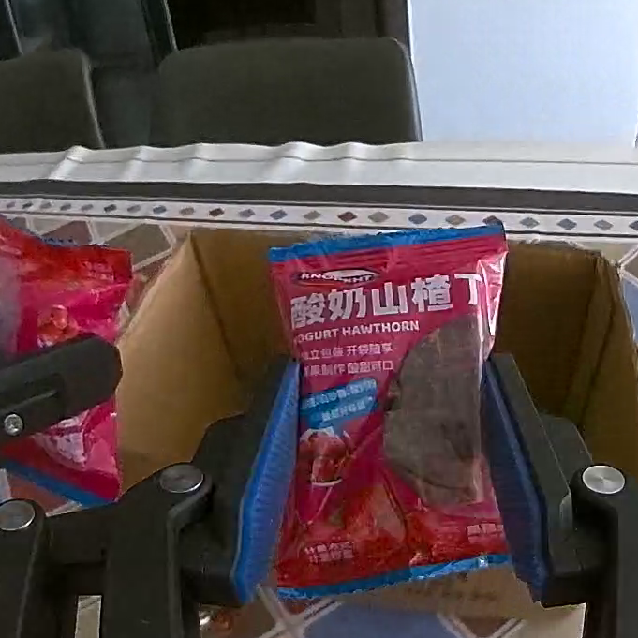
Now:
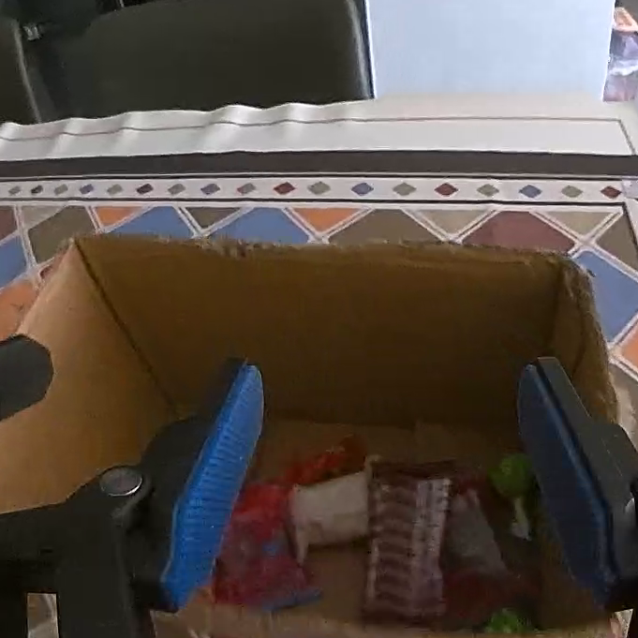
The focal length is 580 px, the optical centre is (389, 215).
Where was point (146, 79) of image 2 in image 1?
[214, 114]
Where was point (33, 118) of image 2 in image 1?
[98, 144]
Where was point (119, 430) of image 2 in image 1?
[207, 406]
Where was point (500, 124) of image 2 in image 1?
[540, 166]
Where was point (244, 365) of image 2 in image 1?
moved
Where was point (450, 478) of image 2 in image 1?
hidden
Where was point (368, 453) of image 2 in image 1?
hidden
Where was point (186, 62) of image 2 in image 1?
[253, 100]
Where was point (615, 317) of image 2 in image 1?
out of view
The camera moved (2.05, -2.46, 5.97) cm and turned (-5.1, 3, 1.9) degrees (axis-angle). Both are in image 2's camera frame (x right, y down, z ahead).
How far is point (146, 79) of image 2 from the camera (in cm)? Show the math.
Match in image 1: (214, 114)
Lens distortion: too large to triangulate
Depth ≈ 65.0 cm
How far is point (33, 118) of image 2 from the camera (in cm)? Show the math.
Match in image 1: (98, 144)
Lens distortion: too large to triangulate
Depth ≈ 76.9 cm
